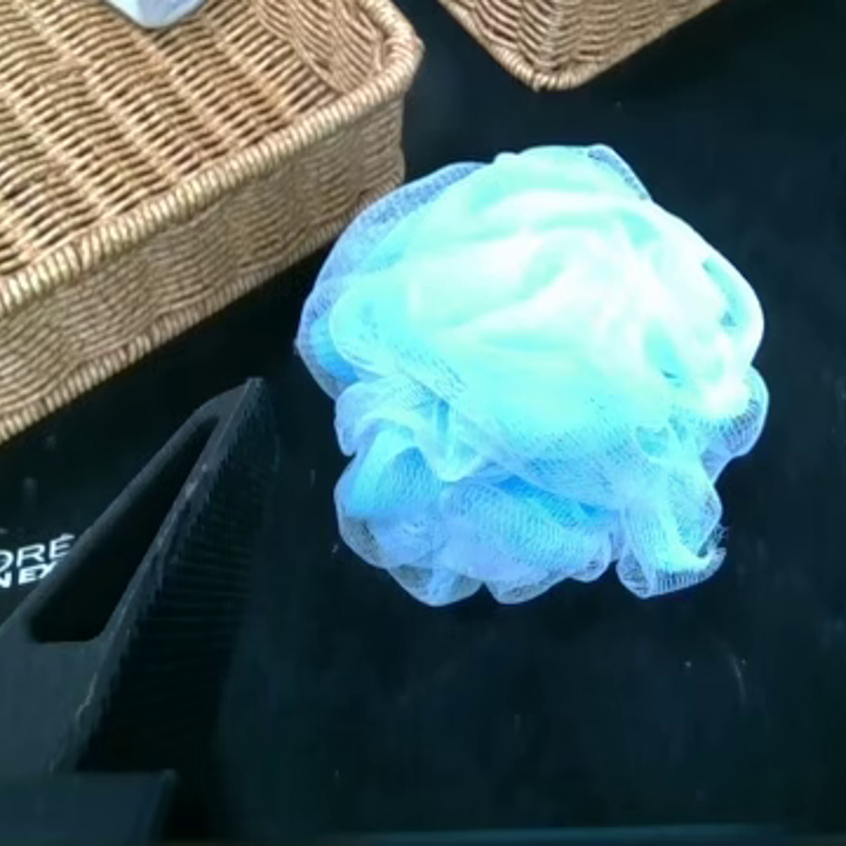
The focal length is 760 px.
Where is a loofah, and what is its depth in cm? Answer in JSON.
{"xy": [544, 374], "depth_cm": 19.1}
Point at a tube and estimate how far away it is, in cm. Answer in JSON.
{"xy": [3, 576], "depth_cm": 23.6}
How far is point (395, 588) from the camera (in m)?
0.259
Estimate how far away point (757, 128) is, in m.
0.361
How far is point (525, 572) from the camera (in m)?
0.215
